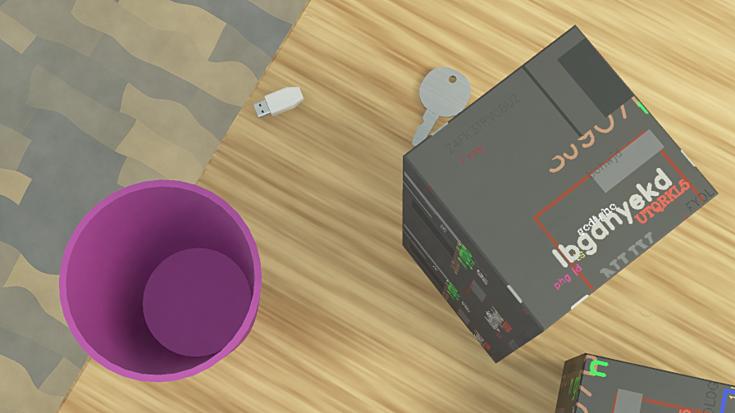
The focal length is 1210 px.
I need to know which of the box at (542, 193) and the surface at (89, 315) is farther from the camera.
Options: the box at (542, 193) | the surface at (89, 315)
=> the surface at (89, 315)
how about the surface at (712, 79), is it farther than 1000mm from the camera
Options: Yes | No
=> No
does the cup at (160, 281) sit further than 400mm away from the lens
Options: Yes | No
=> Yes
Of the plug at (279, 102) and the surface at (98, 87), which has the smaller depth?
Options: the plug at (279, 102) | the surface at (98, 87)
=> the plug at (279, 102)
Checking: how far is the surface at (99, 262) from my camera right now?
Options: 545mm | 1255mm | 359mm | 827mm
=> 545mm
